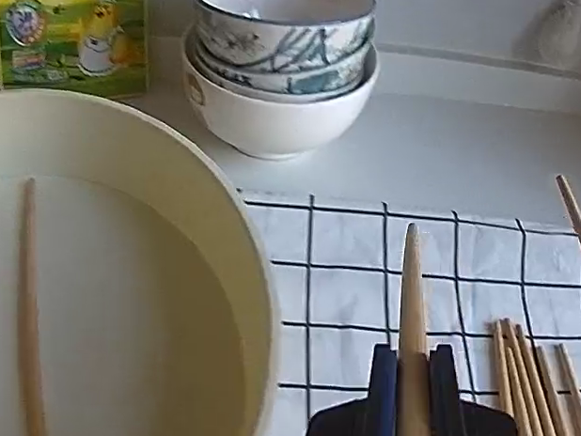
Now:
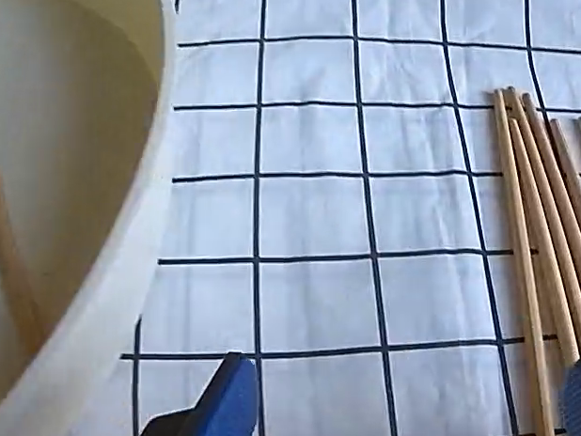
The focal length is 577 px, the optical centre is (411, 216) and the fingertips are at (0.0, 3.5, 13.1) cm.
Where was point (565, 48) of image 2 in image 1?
[551, 282]
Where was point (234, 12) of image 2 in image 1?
[285, 235]
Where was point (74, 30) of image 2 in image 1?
[144, 229]
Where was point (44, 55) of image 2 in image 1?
[115, 247]
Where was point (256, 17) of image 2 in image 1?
[303, 243]
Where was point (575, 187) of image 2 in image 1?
[554, 402]
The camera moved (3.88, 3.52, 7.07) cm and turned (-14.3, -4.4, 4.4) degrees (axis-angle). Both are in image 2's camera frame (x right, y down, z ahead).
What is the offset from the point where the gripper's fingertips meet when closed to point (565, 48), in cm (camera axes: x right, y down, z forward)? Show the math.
In image 1: (551, 282)
Lens distortion: too large to triangulate
Depth by eye ≈ 30.5 cm
Right of the camera ≈ 8.6 cm
Down from the camera ≈ -9.4 cm
Offset = (right, down, depth) − fingertips = (8.6, -9.4, 30.5) − (0.0, 3.5, 13.1) = (8.6, -12.9, 17.4) cm
Is that point where the fingertips would close? no
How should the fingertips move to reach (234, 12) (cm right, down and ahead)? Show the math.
In image 1: (285, 235)
Lens distortion: too large to triangulate
Depth by eye ≈ 27.6 cm
Right of the camera ≈ -9.2 cm
Down from the camera ≈ -10.6 cm
Offset = (right, down, depth) − fingertips = (-9.2, -10.6, 27.6) − (0.0, 3.5, 13.1) = (-9.2, -14.1, 14.5) cm
Is that point where the fingertips would close? no
